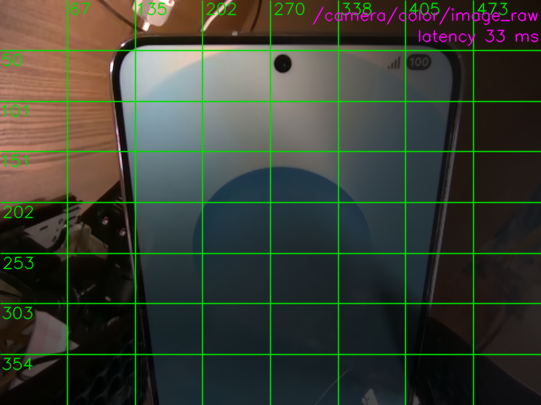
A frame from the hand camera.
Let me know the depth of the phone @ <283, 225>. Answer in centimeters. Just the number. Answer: 8.2
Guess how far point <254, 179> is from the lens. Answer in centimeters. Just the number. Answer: 7.9
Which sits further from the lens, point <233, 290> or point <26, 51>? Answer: point <26, 51>
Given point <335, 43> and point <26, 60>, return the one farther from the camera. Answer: point <26, 60>
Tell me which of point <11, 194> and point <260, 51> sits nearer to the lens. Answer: point <260, 51>
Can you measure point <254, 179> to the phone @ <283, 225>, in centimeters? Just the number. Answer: 1.2
